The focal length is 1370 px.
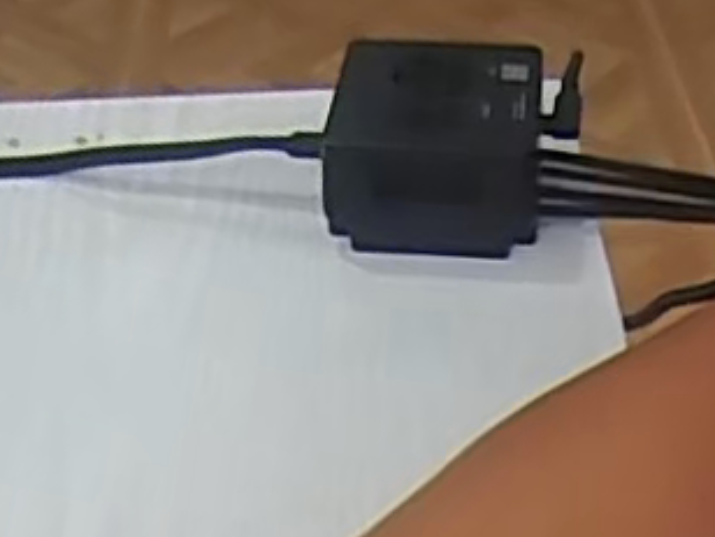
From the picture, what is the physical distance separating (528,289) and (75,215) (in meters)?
0.179

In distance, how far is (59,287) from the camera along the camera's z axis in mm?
509

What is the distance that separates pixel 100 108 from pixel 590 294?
227mm

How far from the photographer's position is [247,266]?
1.698 feet

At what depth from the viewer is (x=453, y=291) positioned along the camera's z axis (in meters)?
0.495

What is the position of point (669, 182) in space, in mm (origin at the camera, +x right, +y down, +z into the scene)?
(120, -33, 521)

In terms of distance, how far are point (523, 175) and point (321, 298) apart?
0.279 feet

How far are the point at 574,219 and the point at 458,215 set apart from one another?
0.165 ft

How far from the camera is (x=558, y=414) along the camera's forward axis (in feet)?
1.053

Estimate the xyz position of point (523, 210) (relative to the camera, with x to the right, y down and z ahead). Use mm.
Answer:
(61, -21, 498)

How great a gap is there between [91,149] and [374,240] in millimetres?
128

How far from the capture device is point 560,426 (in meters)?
0.316

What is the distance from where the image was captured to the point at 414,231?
0.502 metres

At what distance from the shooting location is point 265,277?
511 mm

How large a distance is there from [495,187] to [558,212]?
0.129ft

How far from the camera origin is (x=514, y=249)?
1.657ft

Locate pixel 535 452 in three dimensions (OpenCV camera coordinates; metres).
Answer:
(0.040, 0.041, 0.310)

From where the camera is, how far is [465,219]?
0.498 m
